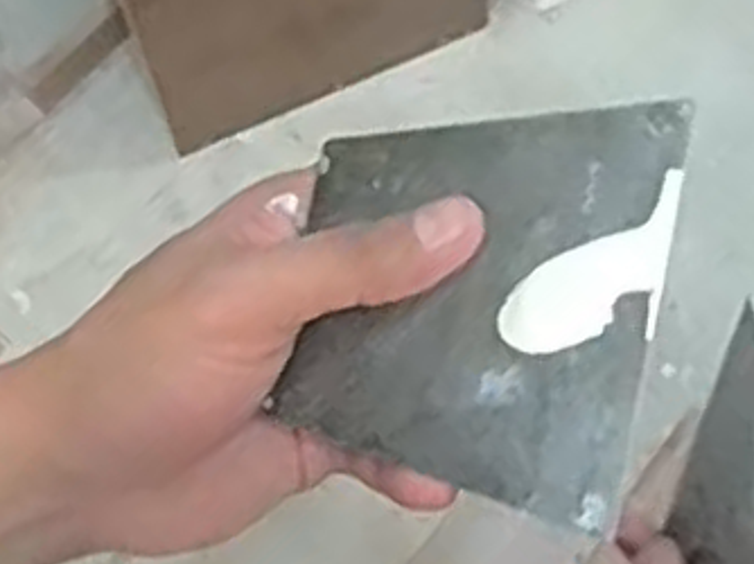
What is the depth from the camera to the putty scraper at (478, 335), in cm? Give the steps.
Opposite edges: (671, 101), (581, 534)
Physical span parallel to the image plane ~ 11.2 cm
Span in the image = sqrt((671 - 581)**2 + (534 - 101)**2) = 442 px
Focal length ~ 1370 px
Distance from the camera = focal length * physical span / span in the image = 1370 * 11.2 / 442 = 34.7 cm
